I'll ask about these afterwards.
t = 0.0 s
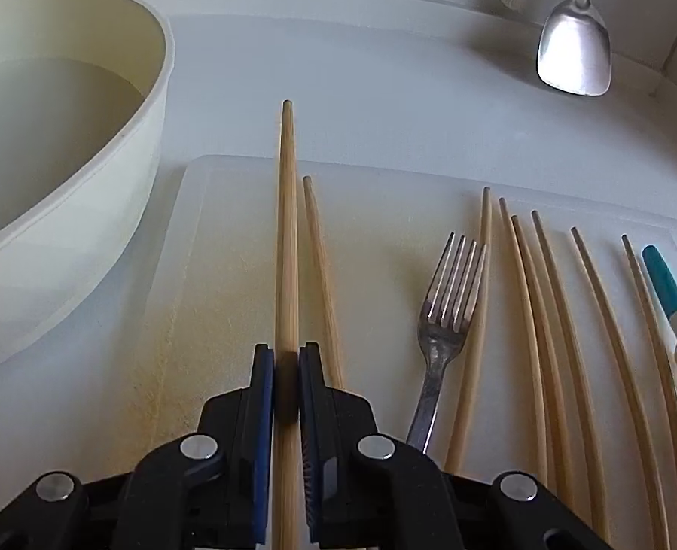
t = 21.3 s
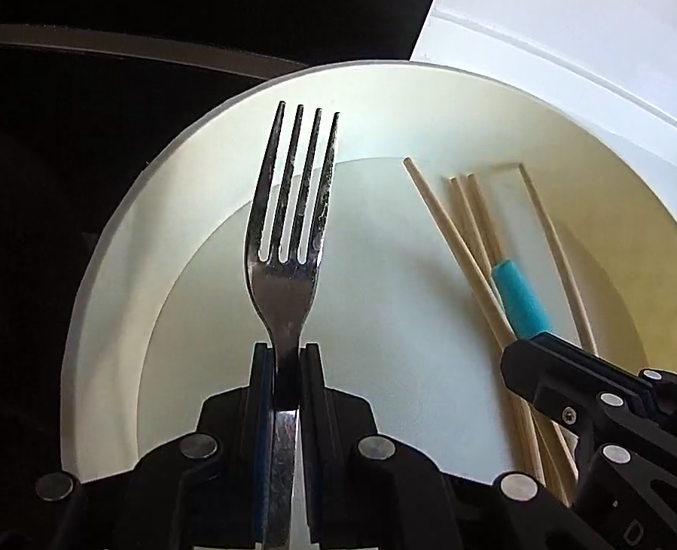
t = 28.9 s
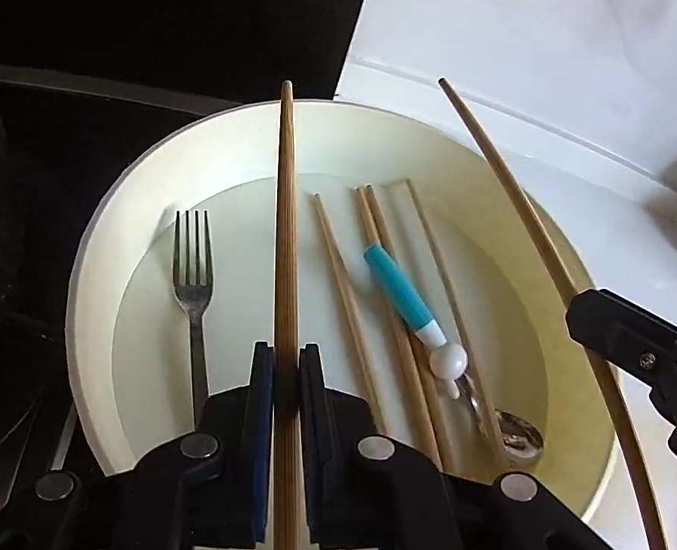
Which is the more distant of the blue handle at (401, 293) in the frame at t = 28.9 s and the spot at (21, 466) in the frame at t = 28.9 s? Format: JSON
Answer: {"result": "blue handle at (401, 293) in the frame at t = 28.9 s"}
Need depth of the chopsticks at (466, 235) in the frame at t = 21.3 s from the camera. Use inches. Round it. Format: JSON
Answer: {"result_in": 9}
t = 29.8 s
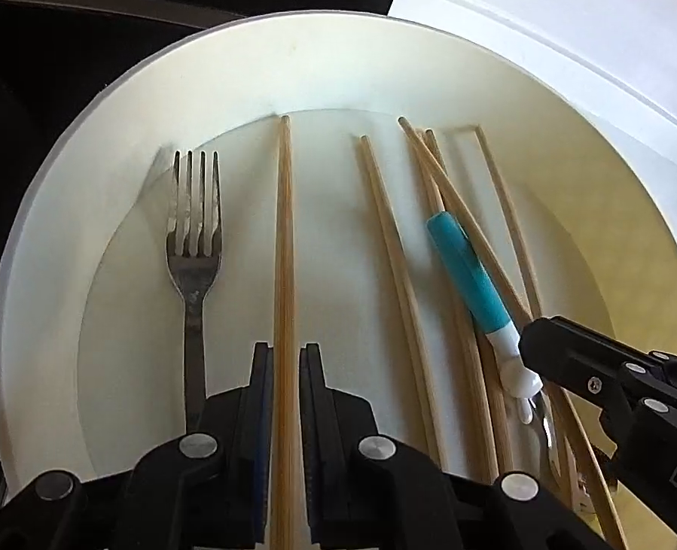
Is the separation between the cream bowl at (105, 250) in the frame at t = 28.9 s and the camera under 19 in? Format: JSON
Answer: {"result": true}
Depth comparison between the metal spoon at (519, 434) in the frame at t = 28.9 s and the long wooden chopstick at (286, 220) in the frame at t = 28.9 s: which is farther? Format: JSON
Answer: {"result": "metal spoon"}
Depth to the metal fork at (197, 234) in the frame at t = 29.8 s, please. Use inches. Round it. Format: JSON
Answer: {"result_in": 7}
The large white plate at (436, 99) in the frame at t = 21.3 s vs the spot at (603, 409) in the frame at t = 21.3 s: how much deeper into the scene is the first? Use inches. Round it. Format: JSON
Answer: {"result_in": 4}
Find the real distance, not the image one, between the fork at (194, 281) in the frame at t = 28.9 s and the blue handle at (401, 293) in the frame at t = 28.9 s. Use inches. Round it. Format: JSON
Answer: {"result_in": 4}
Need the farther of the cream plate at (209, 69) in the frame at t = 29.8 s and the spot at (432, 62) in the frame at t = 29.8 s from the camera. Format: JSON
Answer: {"result": "spot at (432, 62) in the frame at t = 29.8 s"}
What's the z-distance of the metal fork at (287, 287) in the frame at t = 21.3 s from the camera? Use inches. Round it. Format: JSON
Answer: {"result_in": 5}
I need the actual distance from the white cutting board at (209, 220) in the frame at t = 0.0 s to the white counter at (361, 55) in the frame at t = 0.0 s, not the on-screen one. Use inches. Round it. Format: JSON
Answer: {"result_in": 9}
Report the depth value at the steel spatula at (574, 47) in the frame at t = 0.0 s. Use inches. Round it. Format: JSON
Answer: {"result_in": 15}
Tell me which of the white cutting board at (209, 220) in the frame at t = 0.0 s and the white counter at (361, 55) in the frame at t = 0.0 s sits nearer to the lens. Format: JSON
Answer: {"result": "white cutting board"}
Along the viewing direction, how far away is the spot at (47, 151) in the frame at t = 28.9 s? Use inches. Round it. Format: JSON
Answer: {"result_in": 12}
